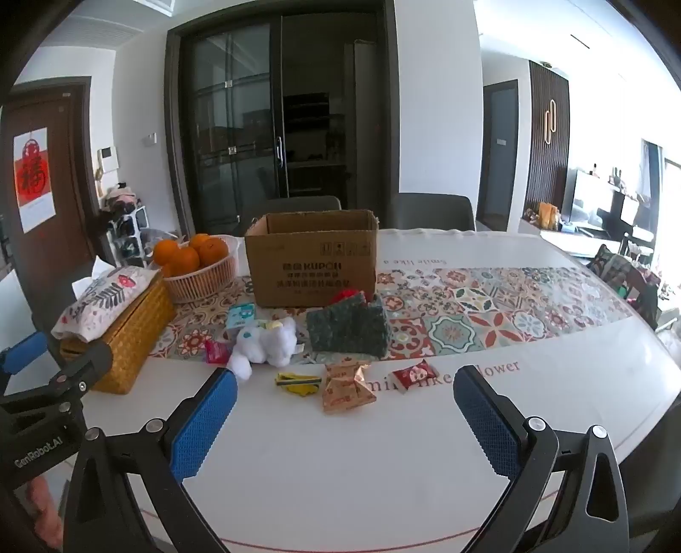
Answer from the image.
How far from the camera would you say the white desk seen at column 340, row 468 is? A rough figure will do. Answer: Relative to the camera, the white desk seen at column 340, row 468 sits at a depth of 25 centimeters.
How far from the camera would you say the open brown cardboard box seen at column 313, row 266 is? A rough figure will do. Answer: Relative to the camera, the open brown cardboard box seen at column 313, row 266 sits at a depth of 45 centimeters.
How far from the camera would you say the small tissue packet seen at column 240, row 317 is? A rough figure will do. Answer: Relative to the camera, the small tissue packet seen at column 240, row 317 sits at a depth of 44 centimeters.
How far from the camera would you say the fluffy white plush toy seen at column 266, row 340 is? A rough figure will do. Answer: Relative to the camera, the fluffy white plush toy seen at column 266, row 340 sits at a depth of 35 centimeters.
How far from the camera would you say the spot at column 137, row 260 is? A rough figure will do. Answer: Relative to the camera, the spot at column 137, row 260 sits at a depth of 151 centimeters.
